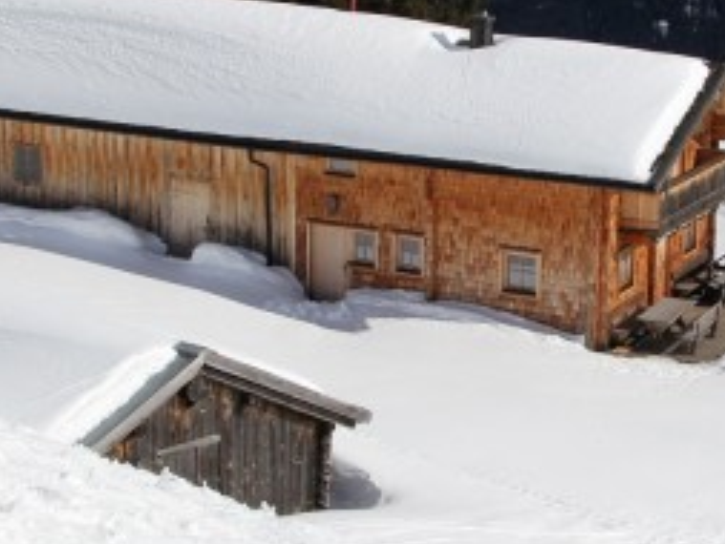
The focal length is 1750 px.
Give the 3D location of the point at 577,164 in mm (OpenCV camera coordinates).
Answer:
(3574, -1788, 28984)

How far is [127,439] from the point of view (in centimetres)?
2050

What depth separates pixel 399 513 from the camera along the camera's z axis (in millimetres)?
21107

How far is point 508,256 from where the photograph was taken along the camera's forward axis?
3030cm

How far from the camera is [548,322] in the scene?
98.5 feet

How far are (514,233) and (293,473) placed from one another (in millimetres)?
9175

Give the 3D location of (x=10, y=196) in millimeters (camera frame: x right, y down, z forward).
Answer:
(-6682, -1470, 34465)

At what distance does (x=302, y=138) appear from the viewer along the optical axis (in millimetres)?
31165

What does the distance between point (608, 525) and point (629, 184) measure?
8.31 m

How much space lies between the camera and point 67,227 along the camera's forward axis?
33.2 m

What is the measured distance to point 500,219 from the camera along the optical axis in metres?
30.2

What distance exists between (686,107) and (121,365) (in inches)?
516

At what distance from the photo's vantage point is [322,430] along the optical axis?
2244 centimetres

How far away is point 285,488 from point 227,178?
1117cm

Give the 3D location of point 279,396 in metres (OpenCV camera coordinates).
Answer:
(-0.99, 1.50, 21.55)

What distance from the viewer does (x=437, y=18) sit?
50.1 m

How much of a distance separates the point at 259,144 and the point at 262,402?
10.4 meters
